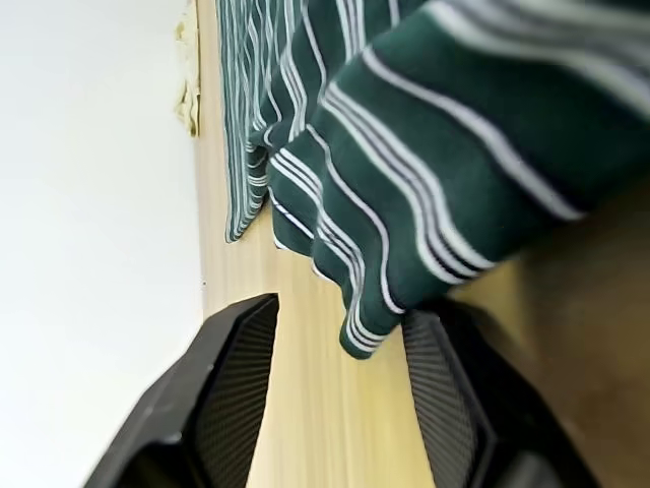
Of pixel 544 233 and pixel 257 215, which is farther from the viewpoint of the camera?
pixel 257 215

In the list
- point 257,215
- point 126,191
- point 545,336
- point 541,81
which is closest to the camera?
point 541,81

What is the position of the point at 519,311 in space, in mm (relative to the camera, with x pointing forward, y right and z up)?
(78, 48, -12)

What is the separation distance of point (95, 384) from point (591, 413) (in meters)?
0.693

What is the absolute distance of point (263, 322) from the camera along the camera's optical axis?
0.283 ft

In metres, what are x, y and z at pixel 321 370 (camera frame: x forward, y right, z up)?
(0.175, -0.006, -0.060)

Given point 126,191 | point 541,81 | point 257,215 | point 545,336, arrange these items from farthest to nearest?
point 126,191 > point 257,215 > point 545,336 > point 541,81

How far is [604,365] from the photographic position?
0.212ft

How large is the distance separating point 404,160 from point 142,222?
642 mm

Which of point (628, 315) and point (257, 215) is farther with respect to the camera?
point (257, 215)

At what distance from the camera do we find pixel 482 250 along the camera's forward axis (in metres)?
0.066

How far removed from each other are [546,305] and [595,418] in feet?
0.084

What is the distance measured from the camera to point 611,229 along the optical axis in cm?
6.4

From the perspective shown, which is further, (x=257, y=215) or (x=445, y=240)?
(x=257, y=215)

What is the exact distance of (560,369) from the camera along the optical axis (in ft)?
0.236

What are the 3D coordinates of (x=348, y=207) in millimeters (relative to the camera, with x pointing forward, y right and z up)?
(91, 5, 17)

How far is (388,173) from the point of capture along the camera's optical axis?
0.077 metres

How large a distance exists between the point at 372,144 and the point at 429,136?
0.015 metres

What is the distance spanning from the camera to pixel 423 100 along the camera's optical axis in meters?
0.065

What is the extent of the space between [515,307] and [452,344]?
27 mm

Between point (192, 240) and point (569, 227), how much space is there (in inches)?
26.15

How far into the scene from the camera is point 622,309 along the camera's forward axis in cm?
6.2

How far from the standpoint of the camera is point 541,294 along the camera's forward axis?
7.4 centimetres
